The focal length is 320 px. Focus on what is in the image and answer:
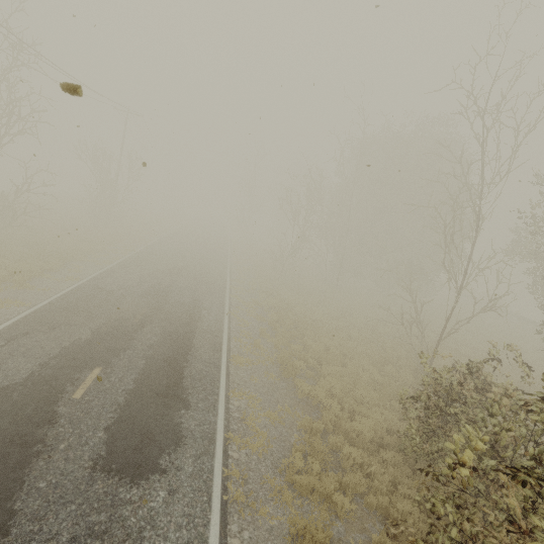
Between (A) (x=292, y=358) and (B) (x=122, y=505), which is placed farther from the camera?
(A) (x=292, y=358)

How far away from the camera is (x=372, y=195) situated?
29683 millimetres

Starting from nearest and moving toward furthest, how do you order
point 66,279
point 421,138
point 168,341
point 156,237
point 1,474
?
point 1,474, point 168,341, point 66,279, point 421,138, point 156,237

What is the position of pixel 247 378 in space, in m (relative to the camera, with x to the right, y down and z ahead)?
(-0.86, 3.67, 11.40)

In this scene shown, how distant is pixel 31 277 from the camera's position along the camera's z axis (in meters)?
15.2

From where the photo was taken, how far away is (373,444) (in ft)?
32.1

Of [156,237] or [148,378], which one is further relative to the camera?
[156,237]

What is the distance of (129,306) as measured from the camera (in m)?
14.1

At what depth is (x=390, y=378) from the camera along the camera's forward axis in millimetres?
14018

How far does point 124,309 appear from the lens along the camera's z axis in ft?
44.8

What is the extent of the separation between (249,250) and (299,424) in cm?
3160

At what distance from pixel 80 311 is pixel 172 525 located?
9.28 meters

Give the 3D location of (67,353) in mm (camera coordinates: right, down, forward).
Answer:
(-6112, 2412, 9699)

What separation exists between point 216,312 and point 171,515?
10.6 m

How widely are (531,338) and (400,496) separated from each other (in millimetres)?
28464

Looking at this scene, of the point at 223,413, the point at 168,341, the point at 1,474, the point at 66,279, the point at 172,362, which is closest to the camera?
the point at 1,474

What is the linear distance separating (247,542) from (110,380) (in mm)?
5282

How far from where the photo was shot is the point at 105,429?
24.1ft

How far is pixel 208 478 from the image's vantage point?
6.95 m

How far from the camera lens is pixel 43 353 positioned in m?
9.44

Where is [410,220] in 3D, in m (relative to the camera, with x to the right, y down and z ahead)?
(11.90, -4.45, 27.90)

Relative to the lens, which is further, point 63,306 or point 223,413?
point 63,306
